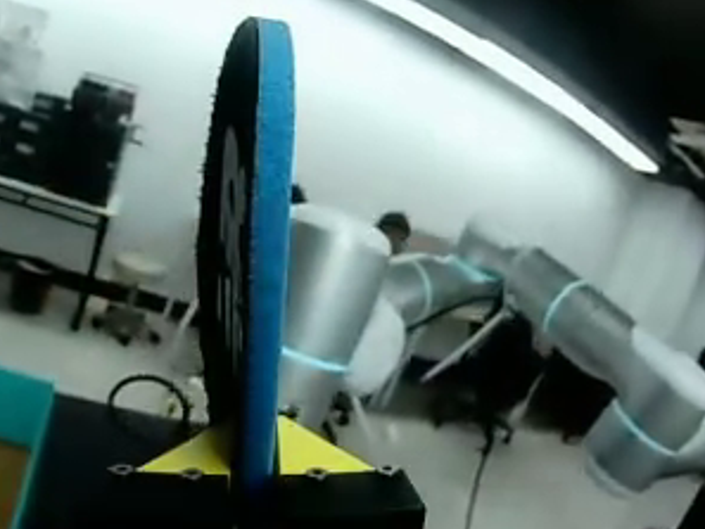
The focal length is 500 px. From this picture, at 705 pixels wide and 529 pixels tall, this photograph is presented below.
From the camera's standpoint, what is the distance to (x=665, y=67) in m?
3.566

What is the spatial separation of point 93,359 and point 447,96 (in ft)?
9.675

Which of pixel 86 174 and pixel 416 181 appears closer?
pixel 86 174

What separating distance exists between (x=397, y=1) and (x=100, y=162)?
1.979m

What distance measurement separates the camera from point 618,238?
15.489 ft

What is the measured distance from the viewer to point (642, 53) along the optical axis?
3548 millimetres

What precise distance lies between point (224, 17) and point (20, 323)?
2200mm

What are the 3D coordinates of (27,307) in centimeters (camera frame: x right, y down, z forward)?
(-180.5, 27.2, 238.5)

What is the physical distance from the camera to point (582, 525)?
2651mm

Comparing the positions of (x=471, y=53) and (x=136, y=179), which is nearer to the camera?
(x=136, y=179)

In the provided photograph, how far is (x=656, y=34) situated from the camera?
315.2cm

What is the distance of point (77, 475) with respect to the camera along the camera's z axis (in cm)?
68.7

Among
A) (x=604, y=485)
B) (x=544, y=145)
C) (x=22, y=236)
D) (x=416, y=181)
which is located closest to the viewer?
(x=604, y=485)

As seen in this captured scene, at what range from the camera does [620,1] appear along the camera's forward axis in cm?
296.6

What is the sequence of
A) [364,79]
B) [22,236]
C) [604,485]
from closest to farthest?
[604,485] → [22,236] → [364,79]

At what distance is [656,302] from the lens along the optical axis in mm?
4316

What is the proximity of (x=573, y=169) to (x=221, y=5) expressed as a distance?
327.3cm

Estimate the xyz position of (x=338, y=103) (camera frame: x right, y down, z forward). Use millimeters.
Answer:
(-75, -1066, 3212)

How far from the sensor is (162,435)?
91.2cm

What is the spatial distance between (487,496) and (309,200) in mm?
2207

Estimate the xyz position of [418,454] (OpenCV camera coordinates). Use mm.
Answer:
(430, 1135, 2859)

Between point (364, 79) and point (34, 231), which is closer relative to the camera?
point (34, 231)

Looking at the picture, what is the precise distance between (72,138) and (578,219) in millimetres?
4187
